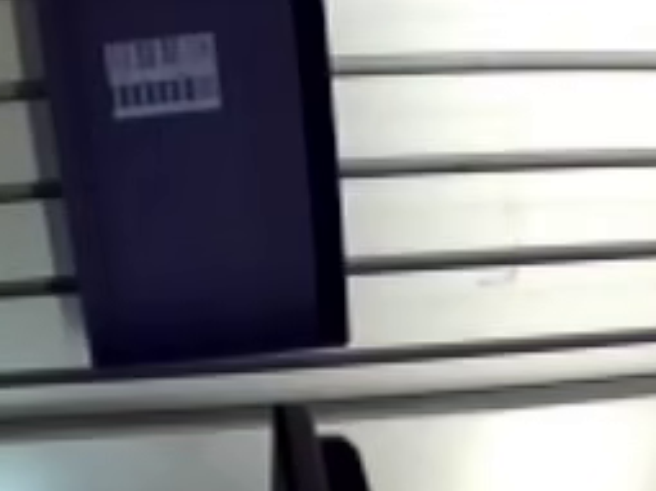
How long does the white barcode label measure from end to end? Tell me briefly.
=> The estimated length of the white barcode label is 5 cm.
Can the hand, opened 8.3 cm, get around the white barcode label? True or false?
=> True
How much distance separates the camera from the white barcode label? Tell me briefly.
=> The white barcode label lies at roughly 45 cm from the camera.
